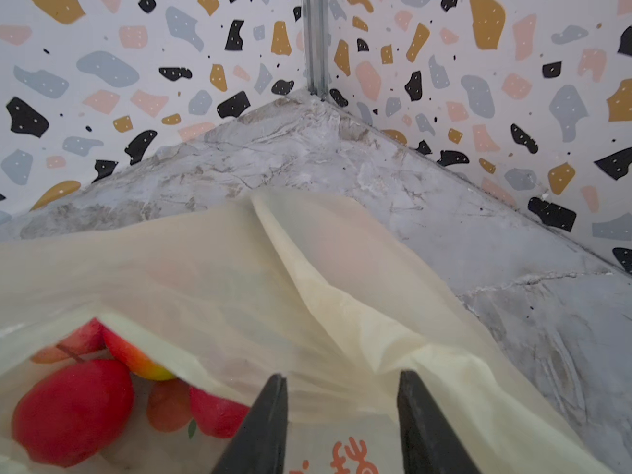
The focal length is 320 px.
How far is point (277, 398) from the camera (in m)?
0.082
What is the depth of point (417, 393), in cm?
8.2
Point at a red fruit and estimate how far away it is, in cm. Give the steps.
Location: (71, 415)
Opposite edges: (52, 373), (98, 451)
Span in the image = √((98 - 52)² + (451 - 373)²) = 91 px
Physical span ≈ 5.5 cm
Distance from the camera = focal length × physical span / span in the image = 320 × 5.5 / 91 = 19.3 cm
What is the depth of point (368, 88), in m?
0.538
